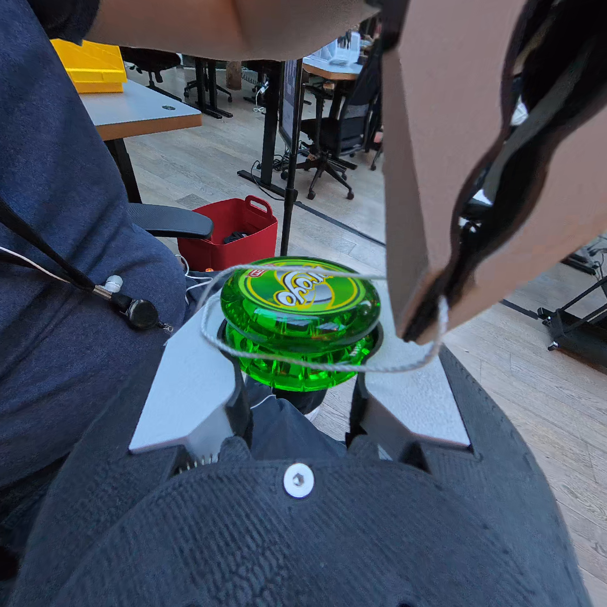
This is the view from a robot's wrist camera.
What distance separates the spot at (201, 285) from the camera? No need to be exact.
41 centimetres.

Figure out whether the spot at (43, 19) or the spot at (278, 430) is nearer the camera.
That would be the spot at (43, 19).

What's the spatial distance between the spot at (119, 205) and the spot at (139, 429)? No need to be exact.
I get 32 centimetres.

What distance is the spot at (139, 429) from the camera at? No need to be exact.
6 centimetres.

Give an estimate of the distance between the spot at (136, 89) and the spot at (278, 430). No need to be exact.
107 centimetres

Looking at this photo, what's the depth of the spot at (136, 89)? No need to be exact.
Roughly 79 centimetres from the viewpoint.

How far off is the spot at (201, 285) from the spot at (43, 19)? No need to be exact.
Somewhere around 29 centimetres.

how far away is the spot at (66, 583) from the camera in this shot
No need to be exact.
It's 4 centimetres away.

